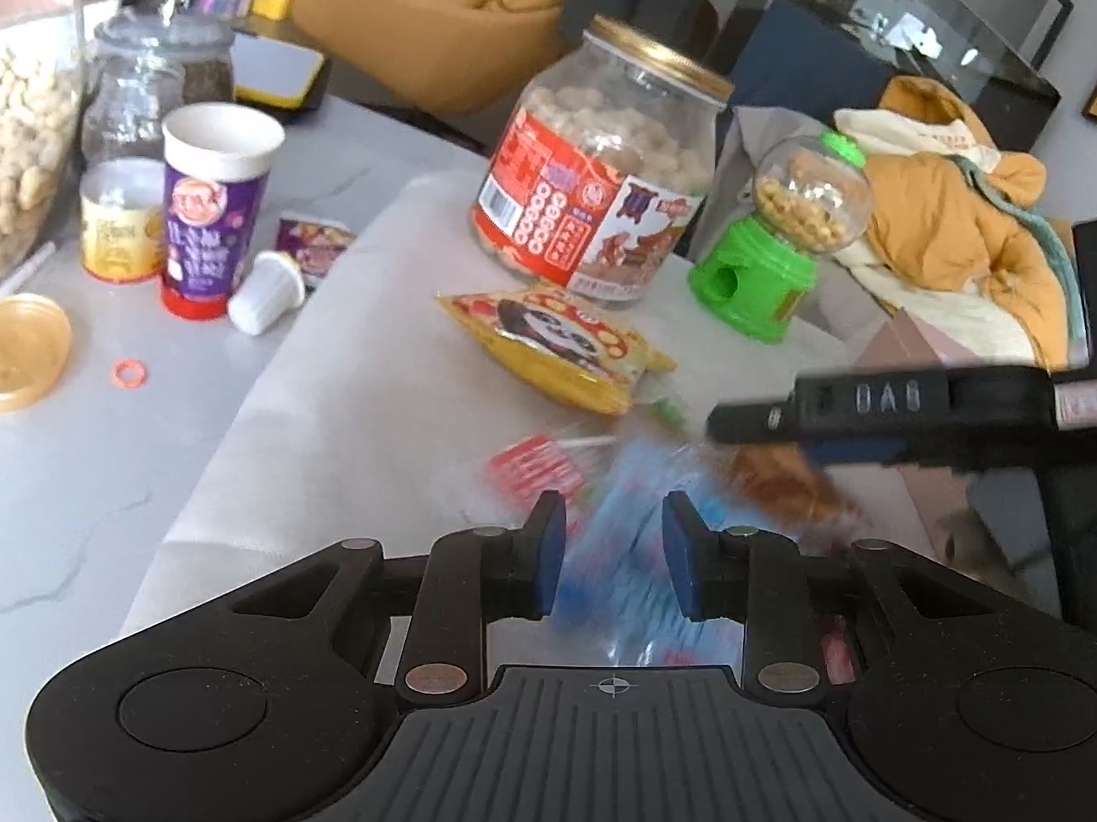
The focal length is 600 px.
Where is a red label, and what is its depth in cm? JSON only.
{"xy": [602, 177], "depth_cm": 27.9}
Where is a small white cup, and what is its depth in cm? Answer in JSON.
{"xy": [267, 297], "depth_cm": 34.1}
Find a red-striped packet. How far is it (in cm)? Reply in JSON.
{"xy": [538, 465], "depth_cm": 19.8}
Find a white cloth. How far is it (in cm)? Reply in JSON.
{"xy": [355, 409], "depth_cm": 18.8}
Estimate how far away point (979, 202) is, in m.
1.04
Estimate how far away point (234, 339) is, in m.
0.33
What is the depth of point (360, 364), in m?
0.21
